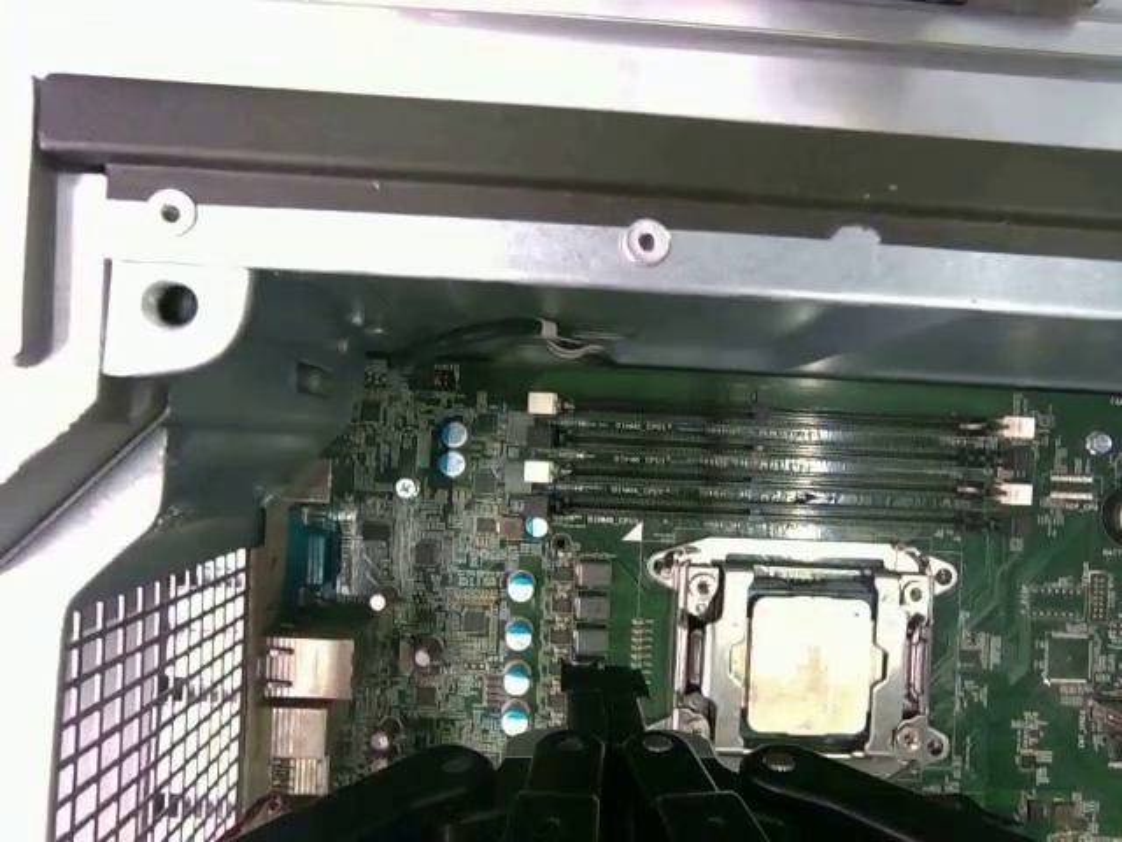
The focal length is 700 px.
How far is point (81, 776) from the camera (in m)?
0.117
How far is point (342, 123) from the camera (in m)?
0.072
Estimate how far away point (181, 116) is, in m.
0.071
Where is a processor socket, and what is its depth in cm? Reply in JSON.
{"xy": [800, 635], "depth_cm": 22.0}
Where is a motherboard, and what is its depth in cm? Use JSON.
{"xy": [859, 570], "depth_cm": 22.4}
